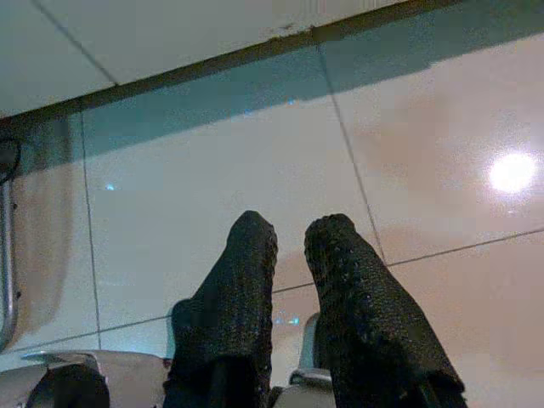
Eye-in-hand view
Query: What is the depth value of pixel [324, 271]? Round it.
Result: 8 cm
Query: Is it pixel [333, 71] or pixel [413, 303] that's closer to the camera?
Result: Pixel [413, 303]
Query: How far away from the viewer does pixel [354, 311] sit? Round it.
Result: 6 cm
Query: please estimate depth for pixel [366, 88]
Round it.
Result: 64 cm
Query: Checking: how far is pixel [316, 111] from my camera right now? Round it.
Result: 66 cm
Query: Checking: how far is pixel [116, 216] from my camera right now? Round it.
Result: 70 cm
